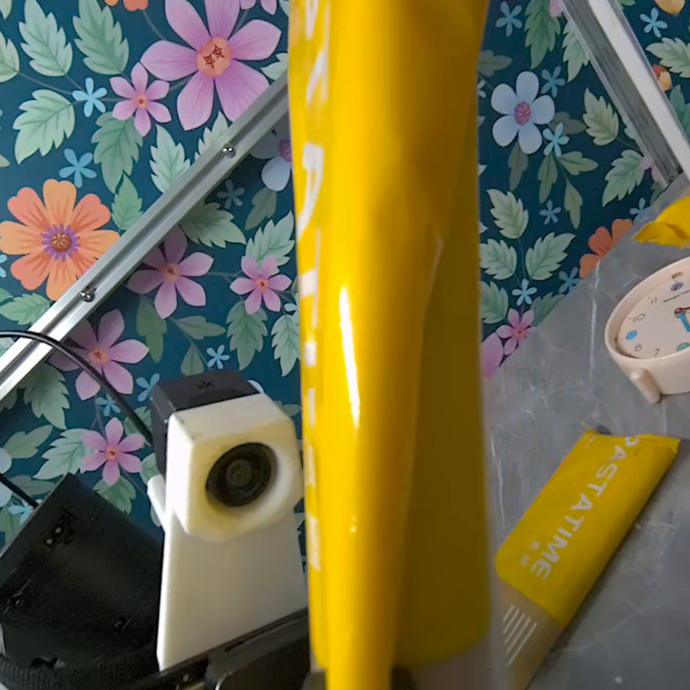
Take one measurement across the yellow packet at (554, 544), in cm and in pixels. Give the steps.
True size ~ 7.2 cm
Edge pixels: (519, 522), (600, 574)
Size in pixels = sqrt((600 - 519)**2 + (574 - 522)**2) = 96 px
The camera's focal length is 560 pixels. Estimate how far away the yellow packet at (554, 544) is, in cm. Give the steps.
Depth = focal length * true size / size in pixels = 560 * 7.2 / 96 = 42.0 cm
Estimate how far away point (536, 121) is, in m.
0.716
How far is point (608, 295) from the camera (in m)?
0.625
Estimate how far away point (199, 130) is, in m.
0.620
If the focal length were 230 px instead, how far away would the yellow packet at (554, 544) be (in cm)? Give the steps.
Depth = focal length * true size / size in pixels = 230 * 7.2 / 96 = 17.2 cm
